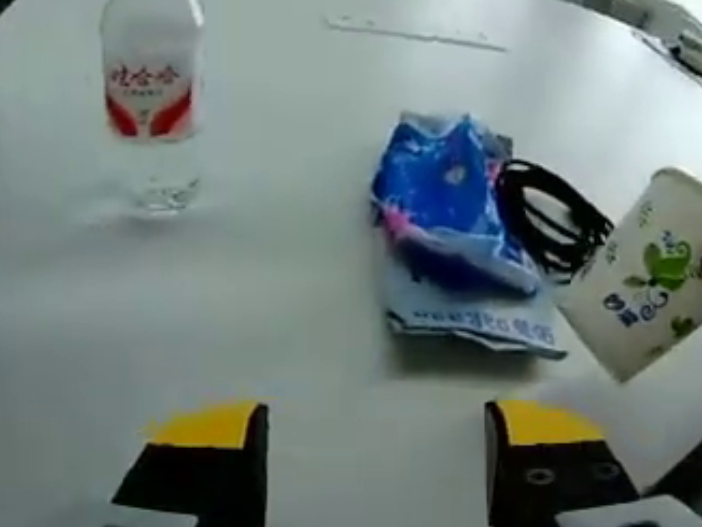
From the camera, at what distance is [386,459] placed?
0.196 metres

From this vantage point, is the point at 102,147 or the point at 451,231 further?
the point at 102,147

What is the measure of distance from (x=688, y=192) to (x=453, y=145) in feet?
0.625

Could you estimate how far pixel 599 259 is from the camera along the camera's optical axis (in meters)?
0.176

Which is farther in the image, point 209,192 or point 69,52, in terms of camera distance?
point 69,52

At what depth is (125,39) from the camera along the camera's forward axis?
0.544ft

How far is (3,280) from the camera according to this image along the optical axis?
19.9 cm

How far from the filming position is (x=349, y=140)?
0.351 meters

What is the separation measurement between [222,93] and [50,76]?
0.172m

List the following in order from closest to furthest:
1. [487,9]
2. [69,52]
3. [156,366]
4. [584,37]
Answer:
1. [156,366]
2. [69,52]
3. [487,9]
4. [584,37]

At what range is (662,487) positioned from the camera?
203mm

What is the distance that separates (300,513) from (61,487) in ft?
0.340

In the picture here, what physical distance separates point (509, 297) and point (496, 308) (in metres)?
0.019

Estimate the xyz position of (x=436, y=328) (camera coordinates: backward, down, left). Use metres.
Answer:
(-0.225, 0.033, -0.042)

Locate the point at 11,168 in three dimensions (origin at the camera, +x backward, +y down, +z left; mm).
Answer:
(-248, -57, 238)

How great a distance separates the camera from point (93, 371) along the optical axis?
7.38 inches

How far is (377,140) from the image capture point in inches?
14.17

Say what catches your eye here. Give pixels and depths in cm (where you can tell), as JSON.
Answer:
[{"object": "coiled black cable", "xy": [554, 214]}, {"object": "paper sheet", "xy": [408, 31], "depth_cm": 56.1}, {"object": "white paper cup", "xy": [644, 306], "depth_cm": 15.4}, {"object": "water bottle", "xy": [149, 57]}, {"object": "blue tissue pack", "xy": [446, 177], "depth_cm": 30.5}, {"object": "flat packet", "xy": [476, 315], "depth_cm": 23.8}]
